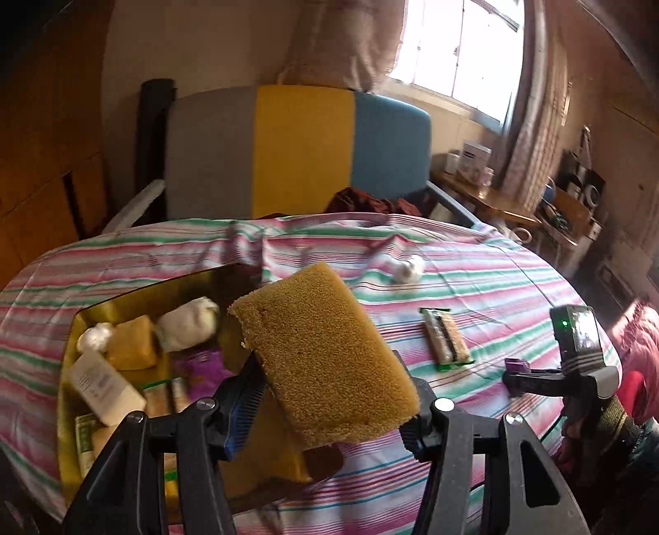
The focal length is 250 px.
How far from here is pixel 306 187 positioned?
3.080 feet

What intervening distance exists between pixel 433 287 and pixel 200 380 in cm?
40.1

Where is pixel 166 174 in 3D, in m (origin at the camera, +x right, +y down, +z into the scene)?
(-0.636, -0.459, 0.806)

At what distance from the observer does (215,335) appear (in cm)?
30.0

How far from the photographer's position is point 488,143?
1.215m

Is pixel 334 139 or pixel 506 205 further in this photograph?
pixel 506 205

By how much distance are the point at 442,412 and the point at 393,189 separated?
1071 mm

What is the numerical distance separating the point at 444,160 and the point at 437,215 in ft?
1.577

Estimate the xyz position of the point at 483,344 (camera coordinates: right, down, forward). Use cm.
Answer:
(25.3, 9.0, 34.0)

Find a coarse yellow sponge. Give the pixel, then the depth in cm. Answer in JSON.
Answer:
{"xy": [325, 362], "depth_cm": 8.4}

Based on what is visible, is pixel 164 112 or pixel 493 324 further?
pixel 164 112

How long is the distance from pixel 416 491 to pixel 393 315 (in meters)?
0.247

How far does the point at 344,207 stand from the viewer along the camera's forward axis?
0.709 m

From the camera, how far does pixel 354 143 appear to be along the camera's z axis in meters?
0.881

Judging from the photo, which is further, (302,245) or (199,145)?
(199,145)

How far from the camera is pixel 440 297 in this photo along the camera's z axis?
0.417m

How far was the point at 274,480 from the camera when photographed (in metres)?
0.180

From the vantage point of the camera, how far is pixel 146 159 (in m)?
0.783

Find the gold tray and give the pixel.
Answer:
(82, 317)
